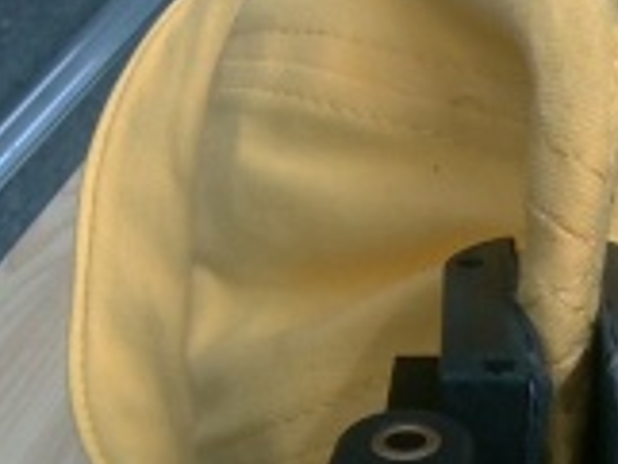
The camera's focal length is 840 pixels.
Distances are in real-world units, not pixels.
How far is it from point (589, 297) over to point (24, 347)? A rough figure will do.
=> 18 inches
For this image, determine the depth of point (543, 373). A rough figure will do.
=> 3 inches
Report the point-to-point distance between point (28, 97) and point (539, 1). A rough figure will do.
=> 56 inches
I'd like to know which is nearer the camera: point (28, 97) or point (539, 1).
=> point (539, 1)
